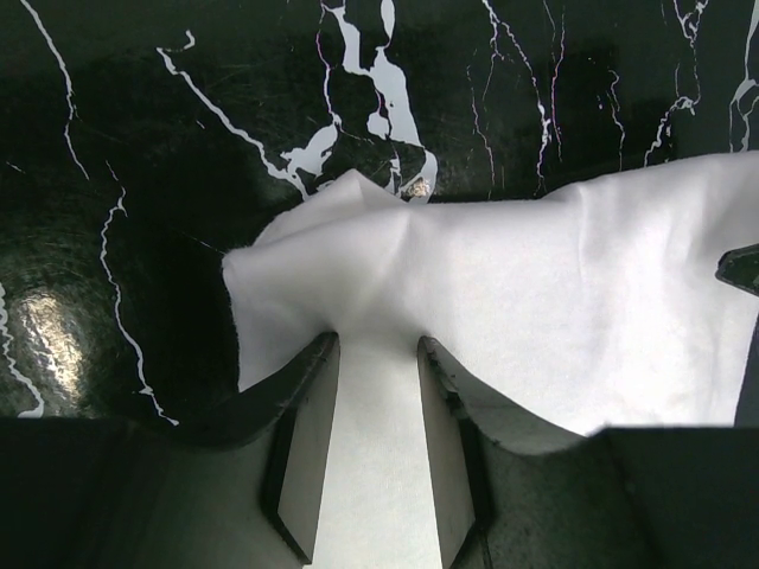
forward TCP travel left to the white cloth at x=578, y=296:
2 centimetres
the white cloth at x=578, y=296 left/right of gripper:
right
